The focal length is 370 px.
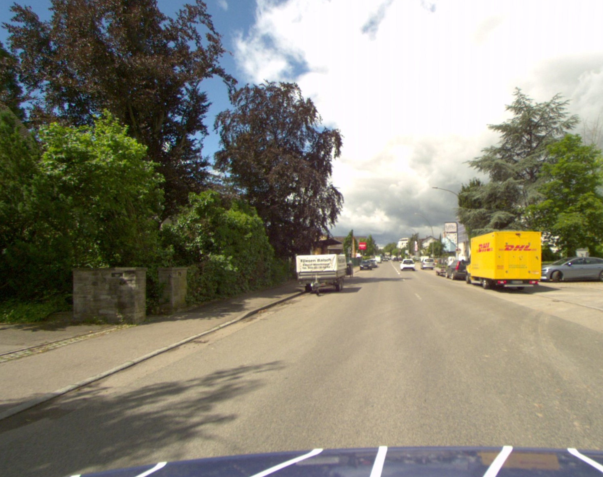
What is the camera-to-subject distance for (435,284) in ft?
71.4

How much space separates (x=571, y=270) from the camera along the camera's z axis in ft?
61.0

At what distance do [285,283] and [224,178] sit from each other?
13.1 m

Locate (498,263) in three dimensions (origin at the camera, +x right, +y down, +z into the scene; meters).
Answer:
(9.01, 1.08, 15.20)

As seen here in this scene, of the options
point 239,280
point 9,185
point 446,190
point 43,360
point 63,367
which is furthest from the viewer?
point 446,190

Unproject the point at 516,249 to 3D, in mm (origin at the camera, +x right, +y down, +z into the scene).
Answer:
(9769, 435, 15048)

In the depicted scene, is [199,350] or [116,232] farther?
[116,232]

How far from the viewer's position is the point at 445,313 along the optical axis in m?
10.2

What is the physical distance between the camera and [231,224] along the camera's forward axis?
15.4 m

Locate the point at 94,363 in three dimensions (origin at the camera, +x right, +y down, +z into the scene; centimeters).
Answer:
(-336, 215, 710)

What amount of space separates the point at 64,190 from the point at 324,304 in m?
7.93

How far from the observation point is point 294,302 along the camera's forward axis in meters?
15.0

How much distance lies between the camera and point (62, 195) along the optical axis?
10.5 m

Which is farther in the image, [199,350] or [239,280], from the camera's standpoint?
[239,280]

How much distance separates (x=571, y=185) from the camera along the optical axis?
21557mm

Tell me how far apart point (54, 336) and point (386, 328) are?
724cm

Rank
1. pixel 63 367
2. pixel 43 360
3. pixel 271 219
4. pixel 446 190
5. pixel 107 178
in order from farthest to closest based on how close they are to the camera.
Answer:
pixel 446 190, pixel 271 219, pixel 107 178, pixel 43 360, pixel 63 367

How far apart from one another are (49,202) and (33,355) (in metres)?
4.02

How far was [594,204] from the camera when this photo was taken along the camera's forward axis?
20.4m

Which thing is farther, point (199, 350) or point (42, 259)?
point (42, 259)

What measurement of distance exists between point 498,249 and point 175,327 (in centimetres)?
1316

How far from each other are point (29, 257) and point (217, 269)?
5131mm

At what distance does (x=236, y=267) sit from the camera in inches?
614
